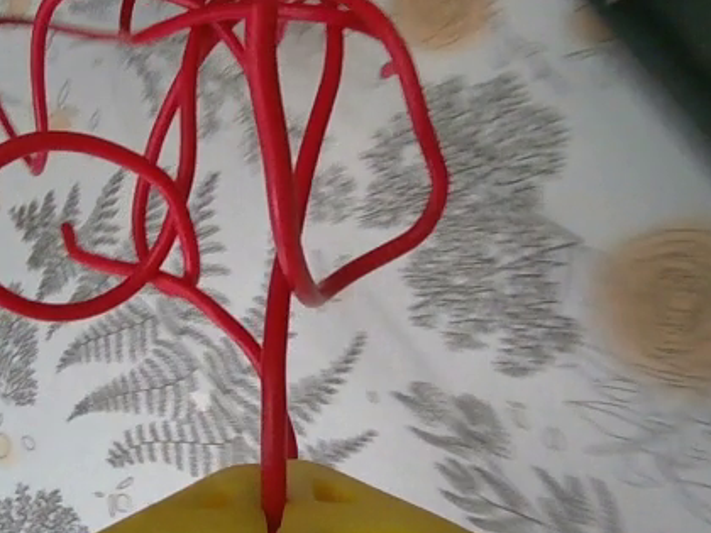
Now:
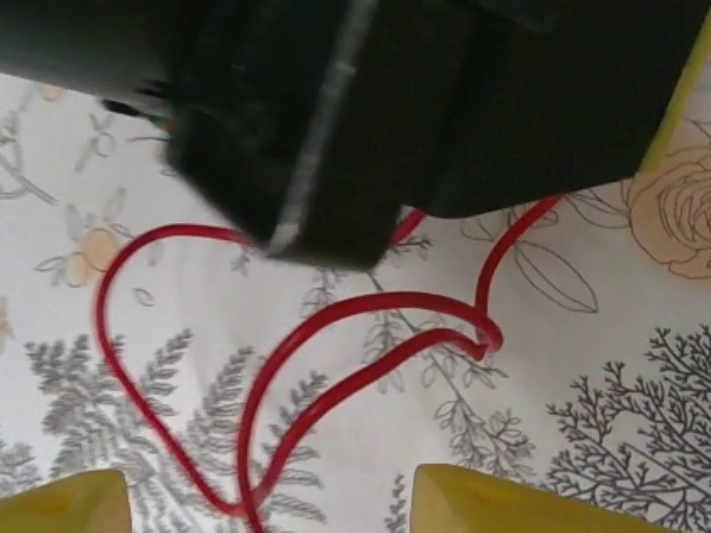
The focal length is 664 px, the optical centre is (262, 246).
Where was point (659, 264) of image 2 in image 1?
[417, 43]
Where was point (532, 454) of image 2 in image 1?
[355, 188]
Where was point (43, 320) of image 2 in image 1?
[20, 188]
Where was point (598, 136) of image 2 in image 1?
out of view
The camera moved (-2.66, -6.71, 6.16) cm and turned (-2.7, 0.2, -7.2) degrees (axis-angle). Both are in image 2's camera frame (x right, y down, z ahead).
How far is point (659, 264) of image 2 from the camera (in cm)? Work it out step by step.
Same point in image 1: (417, 43)
Lens distortion: small
Corrected for the turn = (417, 43) rotated by (2.7, -0.2, 7.2) degrees = (443, 30)
Disparity in y = 30 − 264 = -234 px
Pixels from centre = 30 − 246 = -216 px
Depth = (focal length × move down − pixels from centre × move ahead) ÷ disparity = (664 × (-6.71) − (-216) × 6.16) ÷ (-234) = (-4455.44 − (-1330.56)) ÷ (-234) = -3124.88 ÷ (-234) = 13.4 cm
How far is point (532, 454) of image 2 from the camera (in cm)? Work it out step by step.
Same point in image 1: (355, 188)
Lens distortion: small
Corrected for the turn = (355, 188) rotated by (2.7, -0.2, 7.2) degrees = (362, 168)
Disparity in y = 168 − 454 = -286 px
Pixels from centre = 168 − 246 = -78 px
Depth = (focal length × move down − pixels from centre × move ahead) ÷ disparity = (664 × (-6.71) − (-78) × 6.16) ÷ (-286) = (-4455.44 − (-480.48)) ÷ (-286) = -3974.96 ÷ (-286) = 13.9 cm
